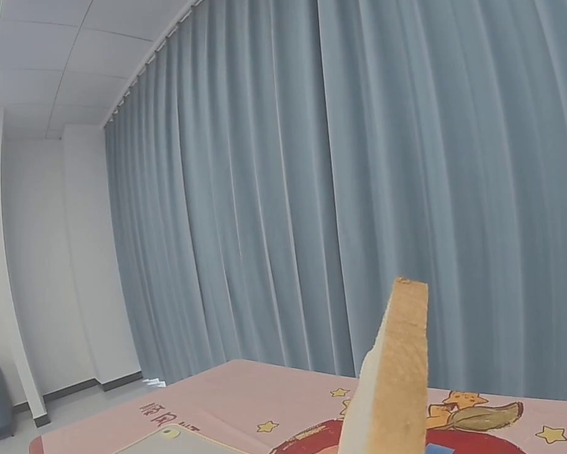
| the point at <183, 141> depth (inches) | 85.8 |
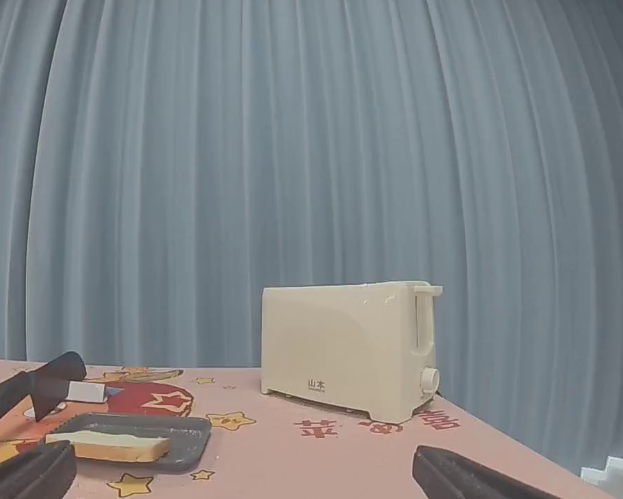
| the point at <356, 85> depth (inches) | 51.8 |
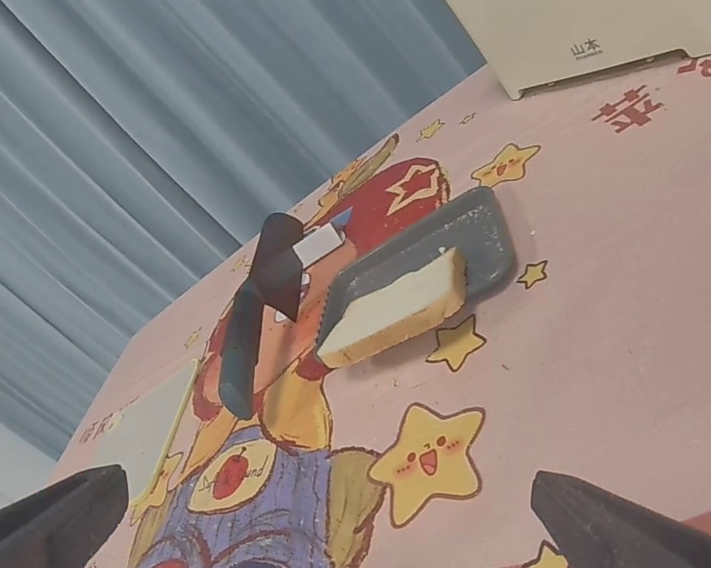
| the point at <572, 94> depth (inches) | 13.0 |
